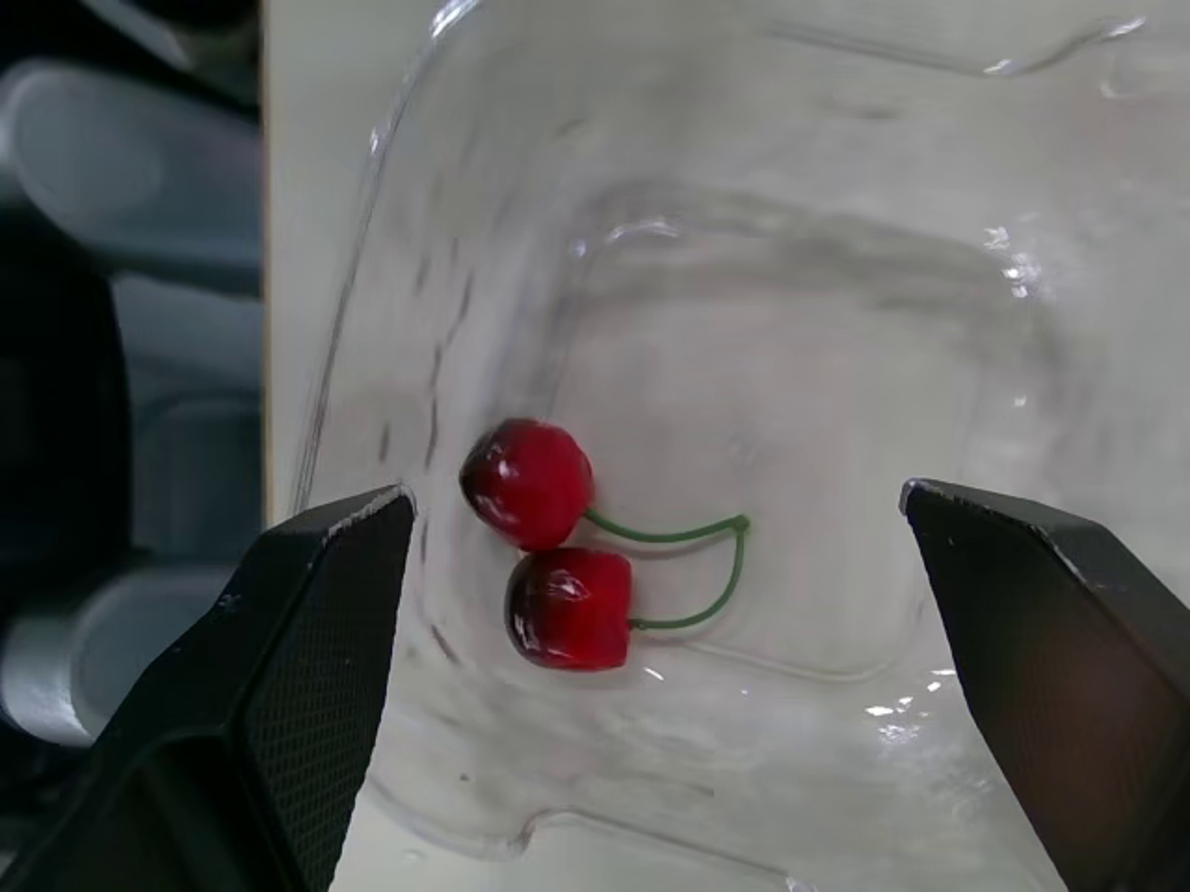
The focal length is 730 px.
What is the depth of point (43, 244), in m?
0.26
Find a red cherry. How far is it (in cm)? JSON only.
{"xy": [568, 593], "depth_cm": 16.5}
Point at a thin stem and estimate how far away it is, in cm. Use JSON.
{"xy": [740, 530], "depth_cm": 18.3}
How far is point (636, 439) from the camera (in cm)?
18.5
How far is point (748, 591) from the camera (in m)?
0.18
